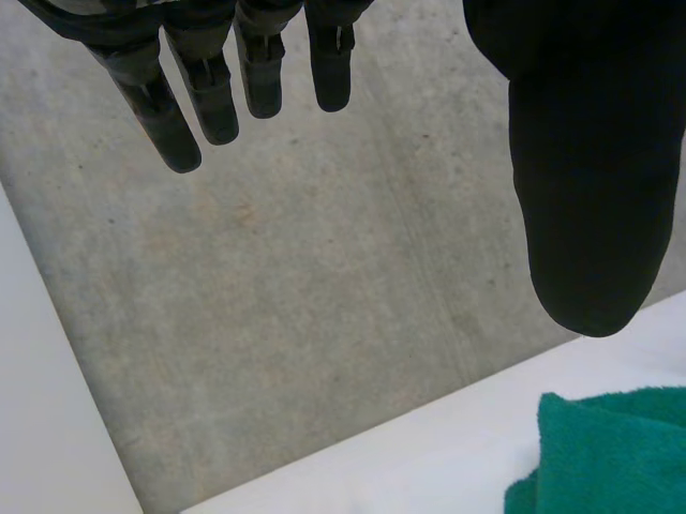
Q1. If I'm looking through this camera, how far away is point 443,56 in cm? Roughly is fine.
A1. It's 71cm away.

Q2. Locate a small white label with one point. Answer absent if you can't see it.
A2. absent

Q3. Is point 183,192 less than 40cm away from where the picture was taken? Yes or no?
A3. No

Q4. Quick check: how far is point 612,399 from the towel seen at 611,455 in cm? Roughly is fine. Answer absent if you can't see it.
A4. 9cm

